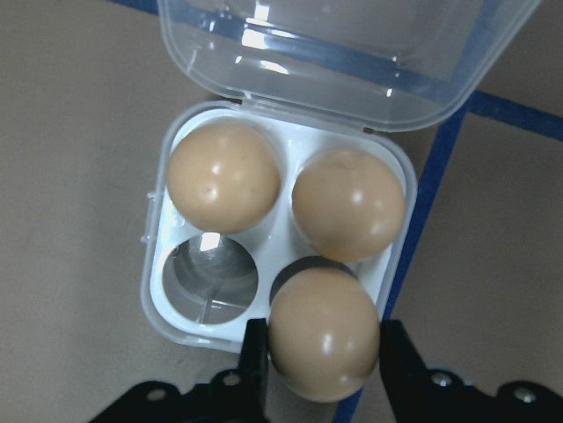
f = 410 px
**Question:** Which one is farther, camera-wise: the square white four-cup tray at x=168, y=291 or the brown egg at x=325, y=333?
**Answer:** the square white four-cup tray

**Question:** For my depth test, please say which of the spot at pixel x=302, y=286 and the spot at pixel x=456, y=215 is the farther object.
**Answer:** the spot at pixel x=456, y=215

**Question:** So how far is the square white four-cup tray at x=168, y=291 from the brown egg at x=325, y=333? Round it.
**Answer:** 8 cm

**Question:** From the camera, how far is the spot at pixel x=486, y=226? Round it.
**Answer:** 20 cm

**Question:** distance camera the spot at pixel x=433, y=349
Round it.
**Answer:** 21 cm

